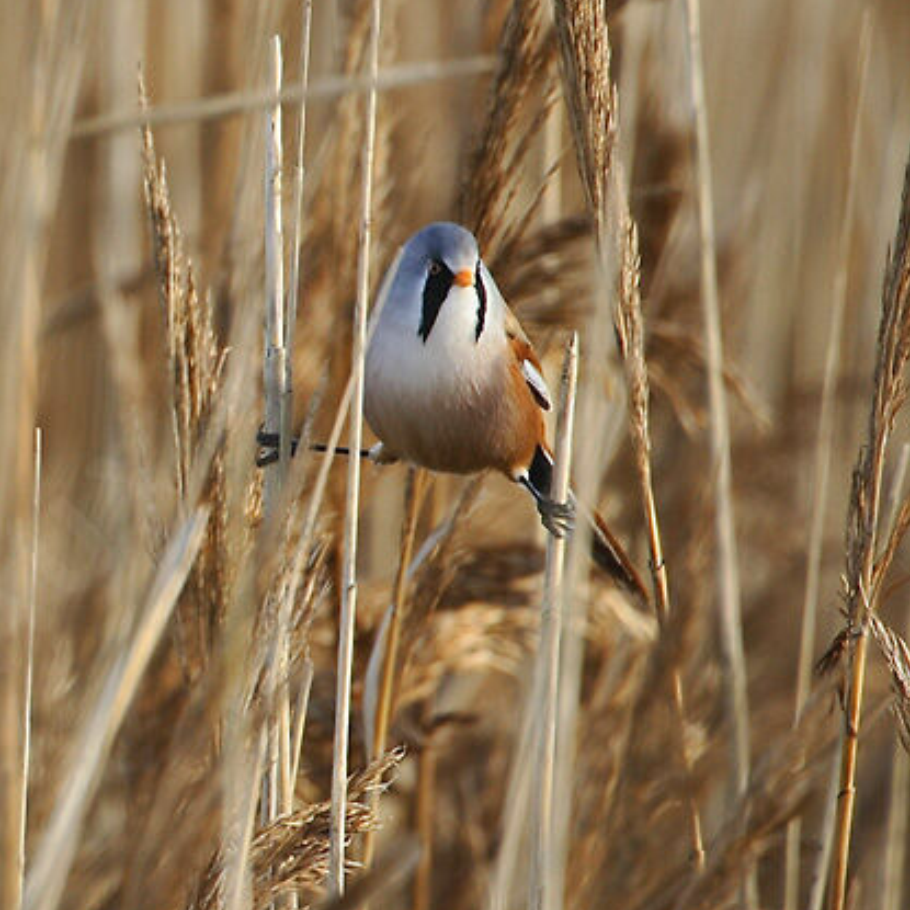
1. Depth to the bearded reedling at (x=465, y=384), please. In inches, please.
29.6 inches.
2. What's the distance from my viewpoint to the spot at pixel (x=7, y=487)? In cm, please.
61.1 centimetres.
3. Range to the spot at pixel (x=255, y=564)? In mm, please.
595 millimetres.
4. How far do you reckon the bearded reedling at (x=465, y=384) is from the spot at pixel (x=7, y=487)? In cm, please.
19.4 centimetres.
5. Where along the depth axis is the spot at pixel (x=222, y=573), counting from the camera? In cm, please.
58.6 centimetres.
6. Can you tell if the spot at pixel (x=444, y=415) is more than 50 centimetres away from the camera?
Yes.
